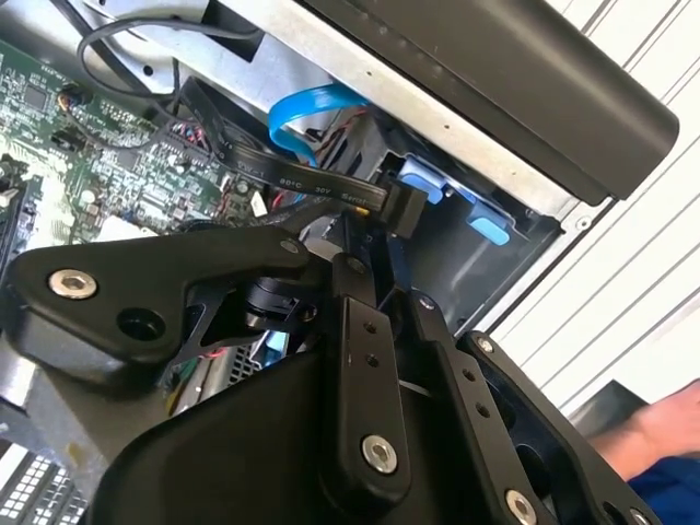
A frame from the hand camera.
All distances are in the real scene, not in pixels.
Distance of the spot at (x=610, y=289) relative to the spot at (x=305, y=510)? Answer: 39.3 centimeters or so.
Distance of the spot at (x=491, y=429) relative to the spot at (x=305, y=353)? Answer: 3.9 centimeters or so.
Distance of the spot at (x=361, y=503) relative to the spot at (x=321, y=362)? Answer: 3.2 centimeters or so.
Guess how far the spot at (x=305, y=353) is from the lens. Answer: That's 9.0 centimeters.
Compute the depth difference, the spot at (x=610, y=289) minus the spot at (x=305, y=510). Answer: 31.5 centimeters farther.
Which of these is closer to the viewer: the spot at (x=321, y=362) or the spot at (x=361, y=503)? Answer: The spot at (x=361, y=503), by the look of it.
